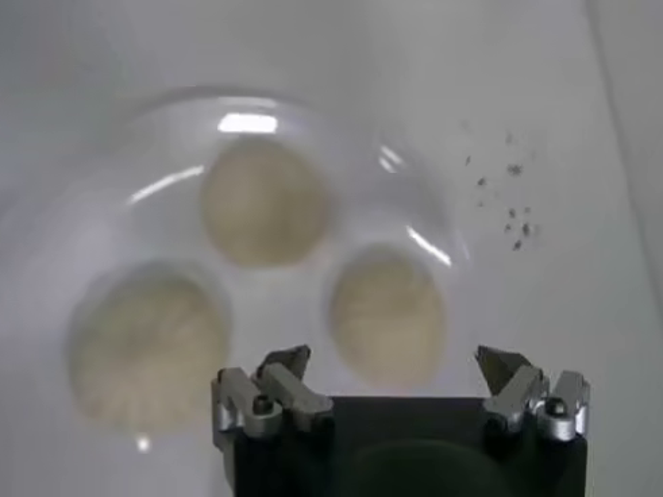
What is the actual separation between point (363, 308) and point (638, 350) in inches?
11.13

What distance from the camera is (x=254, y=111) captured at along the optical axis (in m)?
0.307

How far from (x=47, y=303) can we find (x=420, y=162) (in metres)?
0.269

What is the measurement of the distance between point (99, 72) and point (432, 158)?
0.800ft

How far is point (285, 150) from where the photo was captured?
0.317 meters

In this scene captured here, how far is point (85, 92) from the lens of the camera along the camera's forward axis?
29.7 centimetres

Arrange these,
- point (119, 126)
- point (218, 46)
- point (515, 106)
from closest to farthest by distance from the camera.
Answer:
point (119, 126)
point (218, 46)
point (515, 106)

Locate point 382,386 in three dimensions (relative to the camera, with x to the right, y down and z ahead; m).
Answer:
(0.037, 0.099, 0.317)

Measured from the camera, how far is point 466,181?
0.371 meters

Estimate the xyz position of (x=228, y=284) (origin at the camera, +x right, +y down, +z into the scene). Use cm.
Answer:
(-6.6, 2.3, 30.0)

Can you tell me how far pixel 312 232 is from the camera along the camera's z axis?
1.055 ft

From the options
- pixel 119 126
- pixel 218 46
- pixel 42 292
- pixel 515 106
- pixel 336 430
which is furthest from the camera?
pixel 515 106

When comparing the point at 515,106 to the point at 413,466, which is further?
the point at 515,106

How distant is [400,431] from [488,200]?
0.901 ft

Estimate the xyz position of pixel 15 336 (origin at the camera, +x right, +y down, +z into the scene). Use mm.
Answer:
(-167, 47, 252)

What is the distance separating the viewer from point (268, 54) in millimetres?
339

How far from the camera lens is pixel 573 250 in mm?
394

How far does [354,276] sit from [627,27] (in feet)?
1.258

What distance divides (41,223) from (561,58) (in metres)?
0.462

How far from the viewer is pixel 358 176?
1.084ft

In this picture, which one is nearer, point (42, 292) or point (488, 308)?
point (42, 292)

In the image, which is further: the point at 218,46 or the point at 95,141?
the point at 218,46

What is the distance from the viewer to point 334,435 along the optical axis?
5.65 inches
